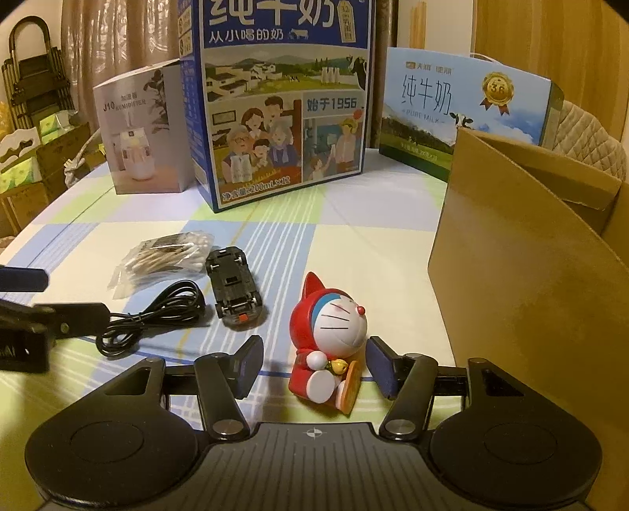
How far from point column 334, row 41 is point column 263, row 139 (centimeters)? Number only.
15.0
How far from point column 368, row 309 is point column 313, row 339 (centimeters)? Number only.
7.7
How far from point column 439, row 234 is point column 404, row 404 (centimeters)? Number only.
18.0
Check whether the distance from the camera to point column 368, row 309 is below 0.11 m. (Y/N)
N.
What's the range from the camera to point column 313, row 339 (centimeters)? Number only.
15.3
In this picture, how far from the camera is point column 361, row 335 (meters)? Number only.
0.159
